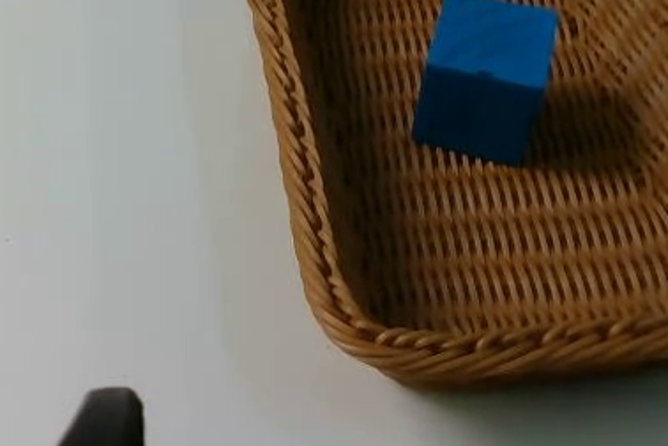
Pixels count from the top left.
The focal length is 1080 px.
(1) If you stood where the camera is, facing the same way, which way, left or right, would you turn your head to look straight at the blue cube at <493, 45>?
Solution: right
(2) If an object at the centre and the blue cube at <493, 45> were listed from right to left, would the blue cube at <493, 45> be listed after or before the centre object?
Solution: before
